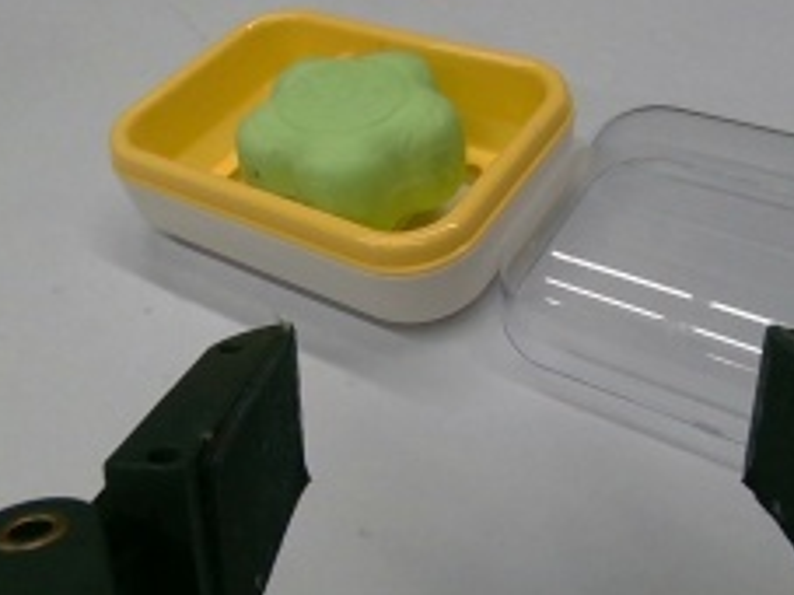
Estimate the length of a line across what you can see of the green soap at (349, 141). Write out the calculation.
True span ≈ 6.3 cm
Edges: (239, 141), (463, 141)
Span in the image = 463 - 239 = 224 px
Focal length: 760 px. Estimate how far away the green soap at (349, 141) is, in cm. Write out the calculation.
Depth = focal length × true span / span in the image = 760 × 6.3 / 224 = 21.4 cm
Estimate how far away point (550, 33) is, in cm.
31.1
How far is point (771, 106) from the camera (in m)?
0.264
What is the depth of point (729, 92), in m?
0.272
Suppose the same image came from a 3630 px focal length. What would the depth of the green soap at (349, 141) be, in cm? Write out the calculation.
Depth = focal length × true span / span in the image = 3630 × 6.3 / 224 = 102.1 cm
